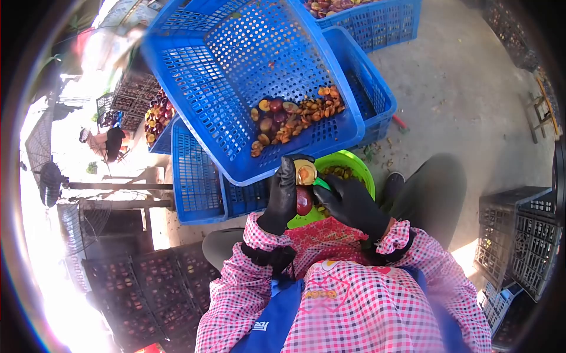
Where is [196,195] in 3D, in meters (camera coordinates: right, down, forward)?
(-0.498, 0.073, 0.858)

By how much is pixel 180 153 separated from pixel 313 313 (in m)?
0.925

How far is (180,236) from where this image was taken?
1.165 metres

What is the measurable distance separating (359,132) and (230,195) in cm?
48.3

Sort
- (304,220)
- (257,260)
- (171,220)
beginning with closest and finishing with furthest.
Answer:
(257,260) < (304,220) < (171,220)

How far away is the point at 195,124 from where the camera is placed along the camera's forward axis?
1.317 feet

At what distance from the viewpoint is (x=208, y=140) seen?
16.96 inches

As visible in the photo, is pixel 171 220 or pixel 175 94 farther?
pixel 171 220

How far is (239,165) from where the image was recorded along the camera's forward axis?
51.4 cm

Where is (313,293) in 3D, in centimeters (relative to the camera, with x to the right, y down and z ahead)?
(2.8, 14.3, 19.6)

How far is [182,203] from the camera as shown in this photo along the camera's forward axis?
0.763m

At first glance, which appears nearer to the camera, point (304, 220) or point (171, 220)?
point (304, 220)

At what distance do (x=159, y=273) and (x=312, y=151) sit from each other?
95.1 cm

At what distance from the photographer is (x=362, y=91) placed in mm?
657

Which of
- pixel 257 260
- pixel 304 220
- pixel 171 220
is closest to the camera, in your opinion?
pixel 257 260

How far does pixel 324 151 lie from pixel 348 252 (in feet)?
0.741

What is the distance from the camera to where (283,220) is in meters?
0.341

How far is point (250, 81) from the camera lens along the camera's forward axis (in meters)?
0.578

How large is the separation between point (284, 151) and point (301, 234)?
0.248 meters

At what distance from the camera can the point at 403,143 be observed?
61.3 centimetres

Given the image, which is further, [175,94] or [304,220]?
[304,220]

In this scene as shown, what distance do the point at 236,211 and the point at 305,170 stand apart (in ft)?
1.383

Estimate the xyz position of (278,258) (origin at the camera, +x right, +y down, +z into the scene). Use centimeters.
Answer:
(-2.7, 16.1, 35.4)
